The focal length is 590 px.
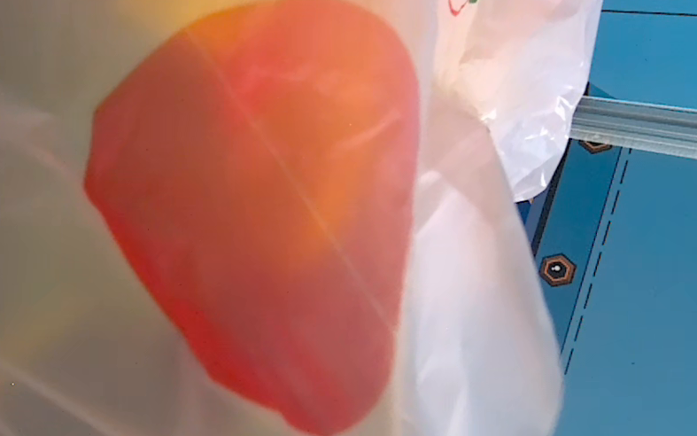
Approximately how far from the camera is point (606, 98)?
87.5 centimetres

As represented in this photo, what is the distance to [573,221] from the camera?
0.942 metres

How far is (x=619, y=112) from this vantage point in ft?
2.904

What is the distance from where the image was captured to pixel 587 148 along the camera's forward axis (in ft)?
3.184

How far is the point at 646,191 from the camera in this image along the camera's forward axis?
91.4 centimetres

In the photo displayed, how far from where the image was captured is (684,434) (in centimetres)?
79.5

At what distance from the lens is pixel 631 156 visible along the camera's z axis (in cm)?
93.8

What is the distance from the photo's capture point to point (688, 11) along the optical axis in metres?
0.701

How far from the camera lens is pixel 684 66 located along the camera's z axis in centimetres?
76.8
